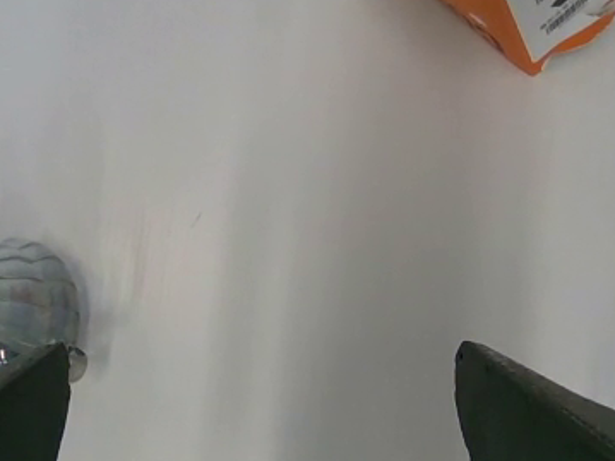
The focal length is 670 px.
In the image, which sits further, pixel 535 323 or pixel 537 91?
pixel 537 91

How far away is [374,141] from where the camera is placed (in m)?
0.36

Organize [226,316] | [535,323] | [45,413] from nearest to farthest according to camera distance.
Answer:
[45,413] → [535,323] → [226,316]

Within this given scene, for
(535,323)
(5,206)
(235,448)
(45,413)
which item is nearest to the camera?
(45,413)

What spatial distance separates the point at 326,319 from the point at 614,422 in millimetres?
251

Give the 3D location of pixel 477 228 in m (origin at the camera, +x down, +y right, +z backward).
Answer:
(0.000, 0.082, -0.333)

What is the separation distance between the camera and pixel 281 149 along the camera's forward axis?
38.2cm

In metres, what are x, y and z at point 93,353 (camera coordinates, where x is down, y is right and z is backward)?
(0.073, -0.126, -0.384)

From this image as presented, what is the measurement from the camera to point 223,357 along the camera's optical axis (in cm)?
35.7

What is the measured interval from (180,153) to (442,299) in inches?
7.06

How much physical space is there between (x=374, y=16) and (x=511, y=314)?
0.18m

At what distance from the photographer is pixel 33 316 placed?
0.35 meters

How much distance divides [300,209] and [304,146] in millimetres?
37

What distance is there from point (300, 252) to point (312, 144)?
0.202ft

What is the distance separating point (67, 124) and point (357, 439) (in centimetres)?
27.8

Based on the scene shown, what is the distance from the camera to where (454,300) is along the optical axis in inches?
12.85

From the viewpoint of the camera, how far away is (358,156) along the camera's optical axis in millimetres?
365

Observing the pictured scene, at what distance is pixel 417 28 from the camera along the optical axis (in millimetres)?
376

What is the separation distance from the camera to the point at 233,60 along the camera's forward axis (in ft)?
1.35

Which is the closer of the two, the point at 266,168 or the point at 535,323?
the point at 535,323

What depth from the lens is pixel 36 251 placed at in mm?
396

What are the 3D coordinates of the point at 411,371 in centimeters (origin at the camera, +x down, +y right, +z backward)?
(6.8, 5.0, -32.3)

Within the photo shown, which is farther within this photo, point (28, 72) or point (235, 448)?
point (28, 72)
